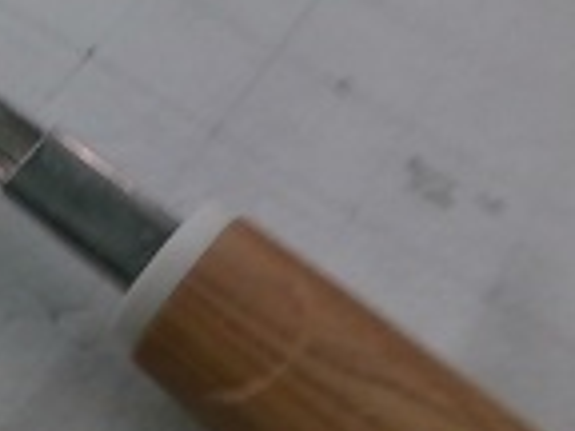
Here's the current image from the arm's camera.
Question: Can you tell me which is farther away, pixel <425, 233> or pixel <29, 317>?
Answer: pixel <425, 233>

Question: Can you tell me which is farther away, pixel <285, 113> or pixel <249, 421>?
Answer: pixel <285, 113>

Question: Tell me how far into the scene pixel <405, 153> sits, measured from the camera.
Answer: 13.7 centimeters

Question: Find out if pixel <201, 173> is farther than 30 centimeters from the camera
Yes or no?
Answer: no

Question: Need depth of pixel <233, 97> from the camera.
Answer: 13.5 centimeters

